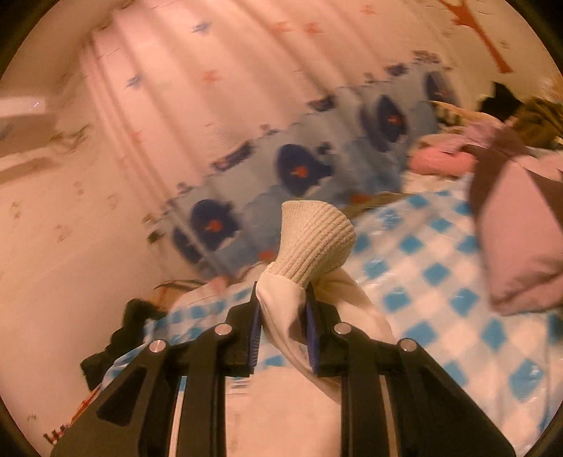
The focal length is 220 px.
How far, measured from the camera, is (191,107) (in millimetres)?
769

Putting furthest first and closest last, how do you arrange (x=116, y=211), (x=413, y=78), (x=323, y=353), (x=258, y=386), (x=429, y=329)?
(x=116, y=211), (x=413, y=78), (x=258, y=386), (x=429, y=329), (x=323, y=353)

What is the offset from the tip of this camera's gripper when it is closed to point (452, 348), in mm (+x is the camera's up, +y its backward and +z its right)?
(-138, -93, 261)

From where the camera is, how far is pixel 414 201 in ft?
1.767

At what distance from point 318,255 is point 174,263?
1.226 m

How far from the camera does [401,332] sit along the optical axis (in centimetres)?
32.2

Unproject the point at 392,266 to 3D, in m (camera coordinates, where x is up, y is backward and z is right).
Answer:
(-0.073, -0.463, 0.259)

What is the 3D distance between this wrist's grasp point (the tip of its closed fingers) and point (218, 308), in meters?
0.744

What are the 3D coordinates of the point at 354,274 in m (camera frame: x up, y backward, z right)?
(-0.097, -0.519, 0.181)

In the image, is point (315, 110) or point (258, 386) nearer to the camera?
point (258, 386)

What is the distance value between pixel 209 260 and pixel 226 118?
0.640 metres

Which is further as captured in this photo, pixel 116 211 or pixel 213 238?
pixel 116 211

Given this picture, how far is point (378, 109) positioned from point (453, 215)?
586 millimetres

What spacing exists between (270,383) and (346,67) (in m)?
1.127

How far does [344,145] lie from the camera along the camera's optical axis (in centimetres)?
79.2

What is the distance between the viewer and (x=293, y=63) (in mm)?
698

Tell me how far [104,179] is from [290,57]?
1295 mm

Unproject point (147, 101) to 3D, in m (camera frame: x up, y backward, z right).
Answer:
(0.653, -0.748, -0.661)

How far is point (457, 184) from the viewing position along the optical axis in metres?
0.493

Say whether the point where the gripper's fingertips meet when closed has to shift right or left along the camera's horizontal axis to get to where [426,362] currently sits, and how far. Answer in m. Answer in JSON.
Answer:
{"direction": "right", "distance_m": 0.046}

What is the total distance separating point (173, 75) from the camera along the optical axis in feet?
2.327

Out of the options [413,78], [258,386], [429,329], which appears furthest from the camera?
[413,78]

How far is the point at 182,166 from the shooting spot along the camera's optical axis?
0.852m

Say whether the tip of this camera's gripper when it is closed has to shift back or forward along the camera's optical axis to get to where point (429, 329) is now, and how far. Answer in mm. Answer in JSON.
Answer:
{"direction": "forward", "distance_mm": 156}

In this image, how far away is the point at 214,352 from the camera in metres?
0.062

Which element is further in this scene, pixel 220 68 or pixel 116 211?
pixel 116 211

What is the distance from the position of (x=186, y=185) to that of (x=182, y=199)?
6.7 cm
